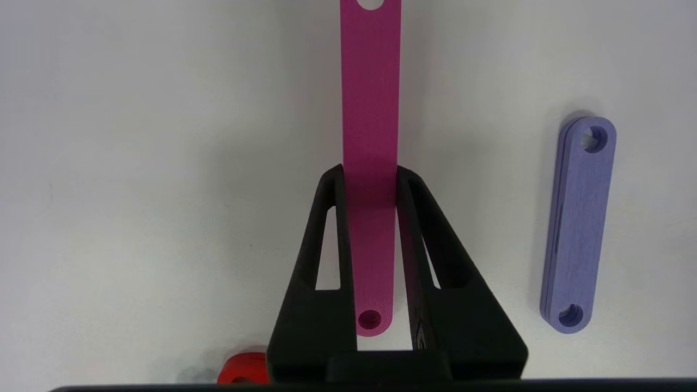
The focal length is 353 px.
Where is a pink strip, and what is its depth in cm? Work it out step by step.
Location: (370, 163)
Endpoints: (343, 168), (397, 168)
Span in pixels = 397 - 343 = 54 px
Actual span ≈ 1.7 cm
Depth = focal length × actual span / span in pixels = 353 × 1.7 / 54 = 11.1 cm
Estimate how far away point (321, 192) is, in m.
0.110
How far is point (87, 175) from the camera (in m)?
0.135
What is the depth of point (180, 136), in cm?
13.4
